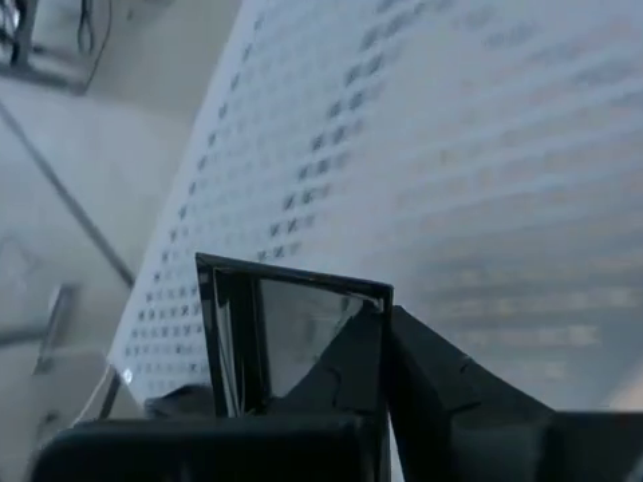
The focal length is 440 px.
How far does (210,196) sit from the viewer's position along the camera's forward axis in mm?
242

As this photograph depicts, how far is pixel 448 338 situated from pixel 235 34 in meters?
0.18

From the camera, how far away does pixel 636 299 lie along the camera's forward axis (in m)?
0.13

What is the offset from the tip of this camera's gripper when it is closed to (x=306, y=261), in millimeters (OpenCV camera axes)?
(-20, -10, 95)

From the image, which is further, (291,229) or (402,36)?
(291,229)

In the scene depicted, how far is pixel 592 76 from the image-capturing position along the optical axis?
0.13 m

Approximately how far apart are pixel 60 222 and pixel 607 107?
111.06 inches

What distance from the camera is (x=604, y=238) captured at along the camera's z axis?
13.1 centimetres

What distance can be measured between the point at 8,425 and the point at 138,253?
6.246 ft

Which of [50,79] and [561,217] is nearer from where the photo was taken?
[561,217]

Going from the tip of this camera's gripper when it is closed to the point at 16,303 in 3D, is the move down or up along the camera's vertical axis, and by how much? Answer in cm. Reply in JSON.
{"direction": "down", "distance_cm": 39.1}

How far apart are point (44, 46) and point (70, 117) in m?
0.48

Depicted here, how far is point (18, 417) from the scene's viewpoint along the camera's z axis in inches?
115.58

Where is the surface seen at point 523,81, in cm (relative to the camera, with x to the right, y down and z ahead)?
(6.8, -5.4, 14.4)

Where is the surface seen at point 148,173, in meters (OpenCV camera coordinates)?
(-0.783, -0.305, 1.981)

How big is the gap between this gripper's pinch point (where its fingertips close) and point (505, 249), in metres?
0.07

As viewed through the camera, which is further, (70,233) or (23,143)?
(23,143)

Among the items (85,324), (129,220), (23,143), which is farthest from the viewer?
(23,143)

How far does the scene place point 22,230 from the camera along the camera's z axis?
2781mm

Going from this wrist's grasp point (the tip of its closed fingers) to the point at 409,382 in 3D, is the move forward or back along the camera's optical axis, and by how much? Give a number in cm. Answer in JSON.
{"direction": "back", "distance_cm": 3.3}

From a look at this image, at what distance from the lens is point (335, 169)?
192 millimetres

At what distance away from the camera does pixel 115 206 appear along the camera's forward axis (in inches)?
84.38

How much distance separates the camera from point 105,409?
7.424 feet

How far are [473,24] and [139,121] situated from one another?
2096mm

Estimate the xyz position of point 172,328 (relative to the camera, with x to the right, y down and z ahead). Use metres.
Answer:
(-0.092, 0.054, 0.268)

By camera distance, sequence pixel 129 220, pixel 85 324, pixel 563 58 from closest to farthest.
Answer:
pixel 563 58
pixel 129 220
pixel 85 324

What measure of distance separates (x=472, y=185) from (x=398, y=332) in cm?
8.8
